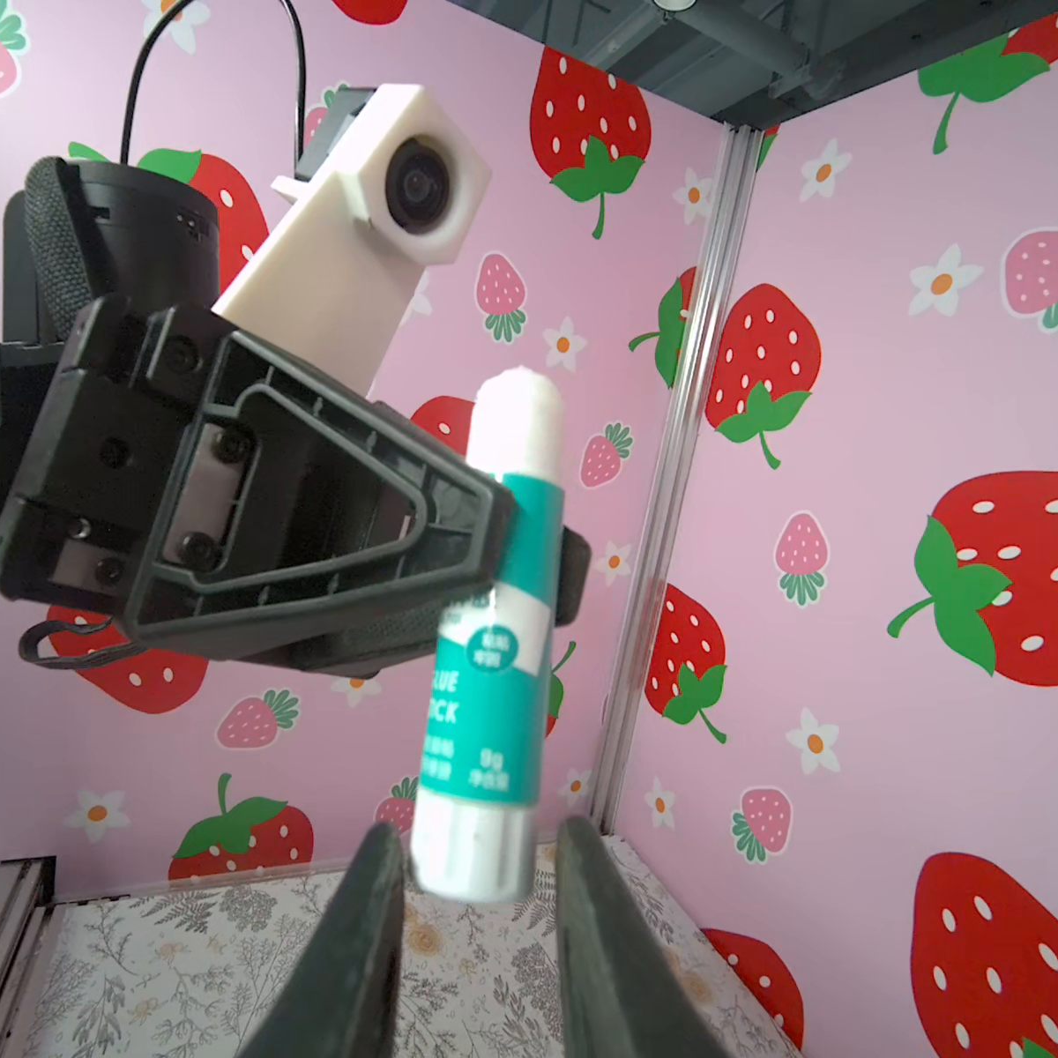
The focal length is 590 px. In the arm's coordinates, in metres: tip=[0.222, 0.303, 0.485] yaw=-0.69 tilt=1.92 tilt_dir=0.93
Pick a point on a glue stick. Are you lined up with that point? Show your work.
Glue stick: at (497, 641)
Where the gripper would land if it went straight down: (479, 856)
Error right in the image ≈ -0.001 m
Error up in the image ≈ 0.008 m
Image right, in the arm's axes = (cos(yaw), sin(yaw)) = (cos(-0.69), sin(-0.69)) = (0.771, -0.637)
Image up, in the arm's axes = (-sin(yaw), cos(yaw)) = (0.637, 0.771)
Move = error right · image right + error up · image up = -0.001 · (0.771, -0.637) + 0.008 · (0.637, 0.771) = (0.004, 0.007) m
Target = tip + move = (0.222, 0.303) + (0.004, 0.007) = (0.226, 0.310) m
Distance to move = √(0.004² + 0.007²) = 0.008 m
Lined up (within 0.02 m)? 0.008 < 0.02, so yes
